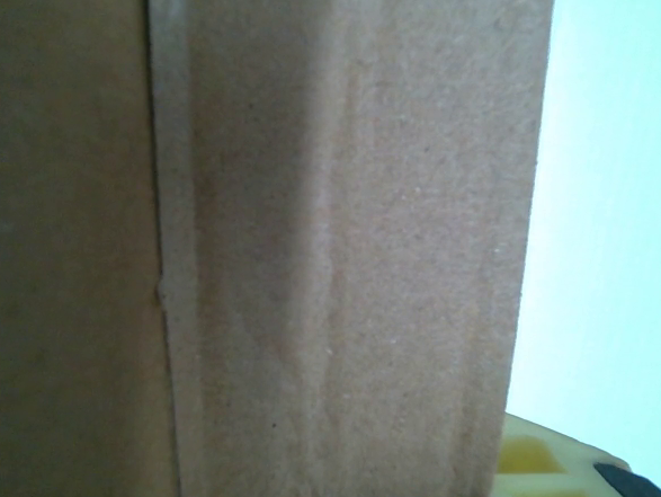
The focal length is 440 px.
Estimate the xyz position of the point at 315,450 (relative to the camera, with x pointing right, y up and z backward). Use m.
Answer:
(-0.002, -0.028, -0.062)

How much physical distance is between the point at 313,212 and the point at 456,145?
0.063 feet

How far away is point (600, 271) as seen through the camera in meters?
0.189

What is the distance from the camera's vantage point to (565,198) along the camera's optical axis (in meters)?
0.179

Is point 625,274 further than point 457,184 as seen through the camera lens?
Yes

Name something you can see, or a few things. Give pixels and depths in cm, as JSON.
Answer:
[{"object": "box", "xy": [346, 254], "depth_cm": 5.6}]

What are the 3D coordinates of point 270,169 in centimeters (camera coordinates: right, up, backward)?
(-0.7, 0.9, -5.3)

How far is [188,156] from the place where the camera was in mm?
52

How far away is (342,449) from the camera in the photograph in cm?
6.2

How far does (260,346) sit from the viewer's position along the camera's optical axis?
57 mm

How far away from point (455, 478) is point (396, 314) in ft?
0.092

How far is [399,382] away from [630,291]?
18.1 centimetres

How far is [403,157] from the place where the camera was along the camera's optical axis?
0.176 feet

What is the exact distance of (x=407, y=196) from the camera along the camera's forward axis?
0.179 feet

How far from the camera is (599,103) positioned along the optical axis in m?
0.174

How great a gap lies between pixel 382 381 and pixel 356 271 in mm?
16

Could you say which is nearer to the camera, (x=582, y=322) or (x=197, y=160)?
(x=197, y=160)
